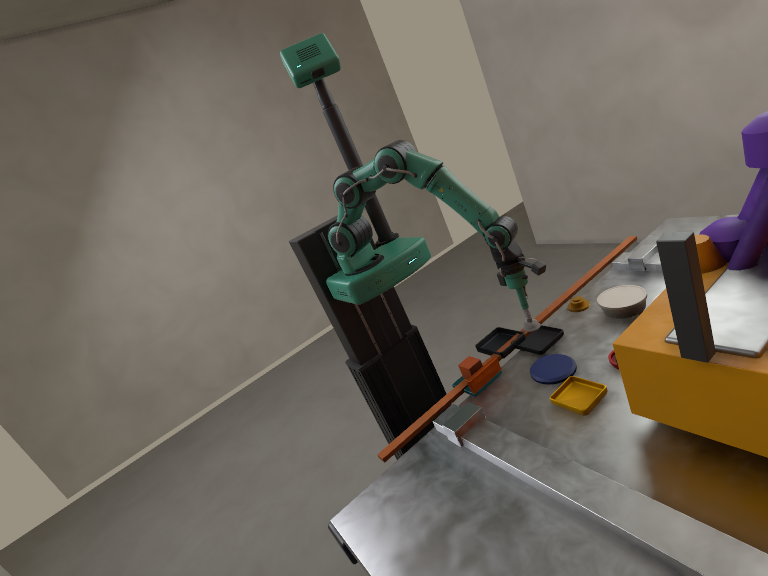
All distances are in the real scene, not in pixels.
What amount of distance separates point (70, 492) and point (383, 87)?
4.842 meters

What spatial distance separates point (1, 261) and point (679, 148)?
4.898 meters

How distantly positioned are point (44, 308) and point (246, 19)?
3.044 m

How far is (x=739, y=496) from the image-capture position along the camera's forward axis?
2.313 ft

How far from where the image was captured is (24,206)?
3214 millimetres

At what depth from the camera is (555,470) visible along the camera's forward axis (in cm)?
85.7

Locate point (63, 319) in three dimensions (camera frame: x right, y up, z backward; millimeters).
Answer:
(-2563, -252, -3391)

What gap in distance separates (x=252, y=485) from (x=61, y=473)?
200.8cm

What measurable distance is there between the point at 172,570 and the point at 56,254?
2524 mm

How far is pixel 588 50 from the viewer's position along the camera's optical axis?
9.690 feet

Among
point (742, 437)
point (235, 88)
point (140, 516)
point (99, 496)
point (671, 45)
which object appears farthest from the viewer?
point (235, 88)

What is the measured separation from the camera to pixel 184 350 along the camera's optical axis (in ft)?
12.688

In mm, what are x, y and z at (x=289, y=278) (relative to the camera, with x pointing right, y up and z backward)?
(-963, 97, -4322)

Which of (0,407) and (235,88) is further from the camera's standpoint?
(235,88)

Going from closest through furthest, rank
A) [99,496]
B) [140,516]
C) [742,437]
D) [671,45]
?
[742,437]
[671,45]
[140,516]
[99,496]

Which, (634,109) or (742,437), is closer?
(742,437)

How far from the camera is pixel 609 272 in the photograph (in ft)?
4.996

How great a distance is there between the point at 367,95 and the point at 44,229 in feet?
10.608

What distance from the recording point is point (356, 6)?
4.465 m

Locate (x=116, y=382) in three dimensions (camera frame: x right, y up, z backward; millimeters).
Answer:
(-2279, -805, -3612)

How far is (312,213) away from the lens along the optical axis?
4.394m

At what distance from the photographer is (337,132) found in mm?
1347

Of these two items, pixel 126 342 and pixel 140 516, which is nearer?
pixel 140 516
